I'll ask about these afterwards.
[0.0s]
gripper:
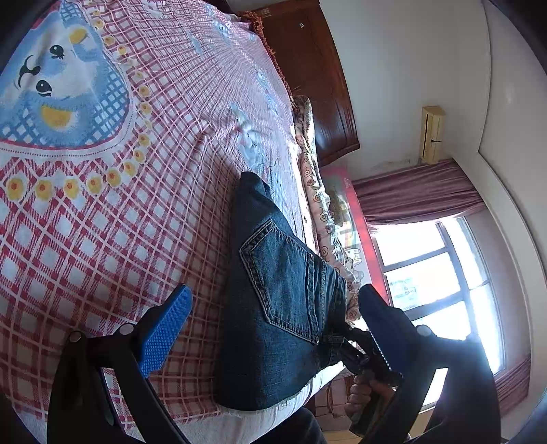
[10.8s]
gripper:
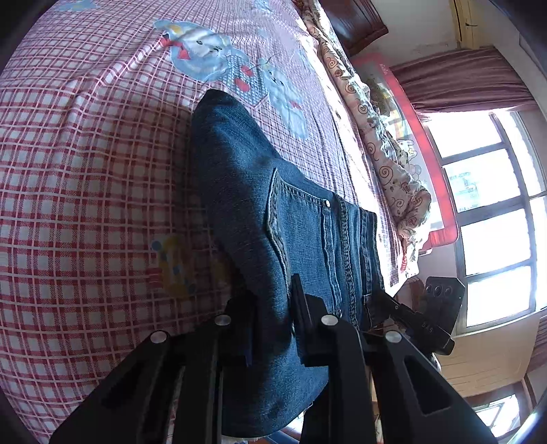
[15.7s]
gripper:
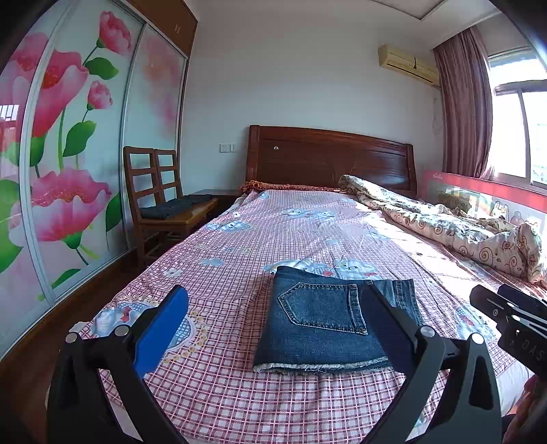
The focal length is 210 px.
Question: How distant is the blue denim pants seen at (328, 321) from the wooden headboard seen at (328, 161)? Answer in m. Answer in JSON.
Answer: {"answer_m": 1.87}

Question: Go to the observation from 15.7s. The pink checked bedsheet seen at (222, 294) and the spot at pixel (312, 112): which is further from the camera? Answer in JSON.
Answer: {"answer": "spot at pixel (312, 112)"}

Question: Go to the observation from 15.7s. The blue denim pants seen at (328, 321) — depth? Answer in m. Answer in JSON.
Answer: {"answer_m": 0.28}

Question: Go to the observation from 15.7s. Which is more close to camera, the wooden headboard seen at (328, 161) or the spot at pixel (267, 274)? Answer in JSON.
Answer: {"answer": "spot at pixel (267, 274)"}

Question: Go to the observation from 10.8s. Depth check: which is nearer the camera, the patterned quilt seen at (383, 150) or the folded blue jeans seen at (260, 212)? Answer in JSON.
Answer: {"answer": "folded blue jeans"}

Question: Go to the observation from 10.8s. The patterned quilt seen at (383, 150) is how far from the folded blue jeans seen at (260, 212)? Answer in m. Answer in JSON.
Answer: {"answer_m": 0.75}

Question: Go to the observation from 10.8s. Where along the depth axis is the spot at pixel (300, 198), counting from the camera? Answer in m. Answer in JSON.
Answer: {"answer_m": 0.17}

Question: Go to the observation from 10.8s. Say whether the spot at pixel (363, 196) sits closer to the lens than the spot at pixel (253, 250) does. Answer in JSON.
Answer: {"answer": false}

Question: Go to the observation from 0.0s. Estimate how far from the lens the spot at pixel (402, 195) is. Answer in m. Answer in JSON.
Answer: {"answer_m": 2.36}

